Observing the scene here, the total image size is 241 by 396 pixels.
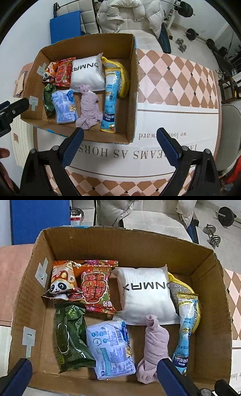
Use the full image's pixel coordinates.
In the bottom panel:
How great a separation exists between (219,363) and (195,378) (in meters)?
0.07

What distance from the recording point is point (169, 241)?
0.848 ft

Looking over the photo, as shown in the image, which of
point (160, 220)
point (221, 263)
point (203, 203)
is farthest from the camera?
point (203, 203)

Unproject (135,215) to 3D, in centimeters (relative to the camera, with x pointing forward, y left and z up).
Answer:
(81.7, -10.3, 47.5)

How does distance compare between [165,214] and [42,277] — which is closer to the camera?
[42,277]

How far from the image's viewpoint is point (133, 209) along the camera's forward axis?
2.699 feet

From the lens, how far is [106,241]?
0.27 meters

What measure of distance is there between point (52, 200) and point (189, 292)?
2.249 ft

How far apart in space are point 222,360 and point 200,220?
1891mm

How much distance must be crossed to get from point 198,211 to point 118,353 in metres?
2.14

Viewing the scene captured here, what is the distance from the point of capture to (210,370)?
0.766 ft

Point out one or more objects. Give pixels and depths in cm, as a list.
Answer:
- rolled pink cloth (153,350): 24.6 cm
- white pillow pack (146,296): 26.5 cm
- red snack bag (96,287): 27.3 cm
- pale blue tissue pack (111,350): 23.0 cm
- blue mat (39,201): 56.1 cm
- green bag (71,340): 21.8 cm

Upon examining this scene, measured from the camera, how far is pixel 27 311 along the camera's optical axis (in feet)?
0.68

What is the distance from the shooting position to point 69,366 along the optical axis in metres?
0.23

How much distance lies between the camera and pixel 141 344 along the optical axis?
0.939 feet

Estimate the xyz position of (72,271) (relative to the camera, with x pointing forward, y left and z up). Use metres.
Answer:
(0.265, 0.083, 0.048)

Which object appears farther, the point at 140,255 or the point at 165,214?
the point at 165,214

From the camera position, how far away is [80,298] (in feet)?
0.84
